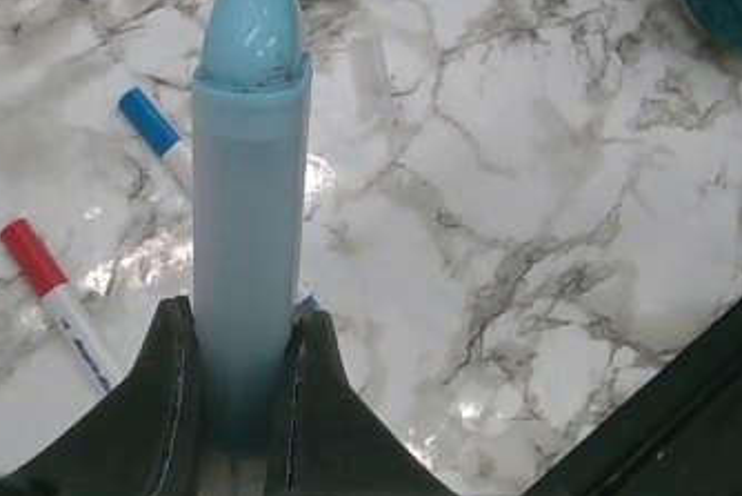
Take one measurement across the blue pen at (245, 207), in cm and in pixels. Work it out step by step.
Actual size ~ 1.4 cm
Endpoints: (194, 207), (301, 207)
Size in the image = 301 - 194 = 107 px
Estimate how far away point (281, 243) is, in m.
0.114
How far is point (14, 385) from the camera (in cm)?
32.3
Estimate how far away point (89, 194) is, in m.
0.358
